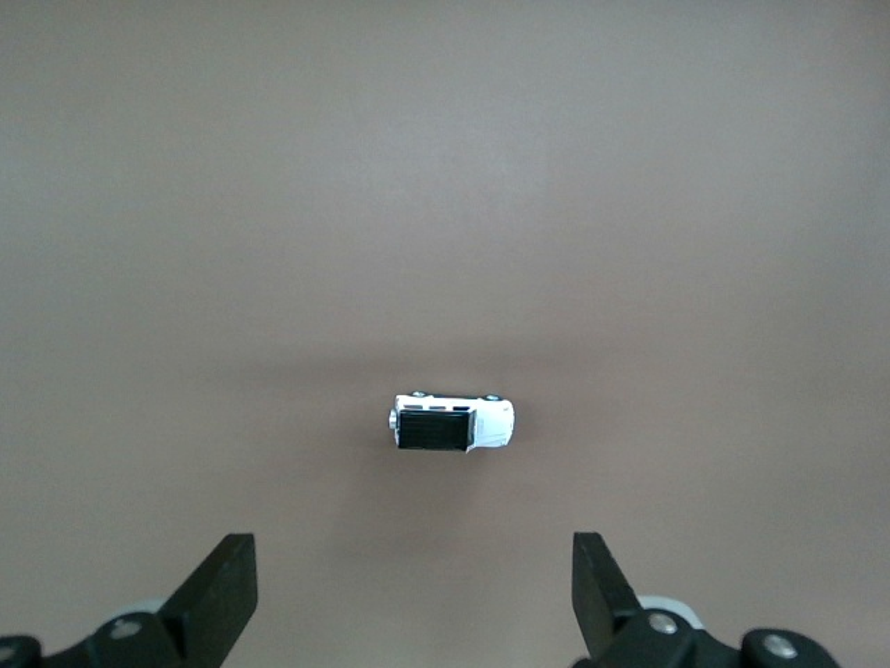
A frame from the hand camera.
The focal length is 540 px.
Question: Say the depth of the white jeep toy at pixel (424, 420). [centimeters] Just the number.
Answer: 54.4

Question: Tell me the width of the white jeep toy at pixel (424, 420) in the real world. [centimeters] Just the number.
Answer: 5.5

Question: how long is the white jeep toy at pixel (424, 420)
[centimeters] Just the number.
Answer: 12.8

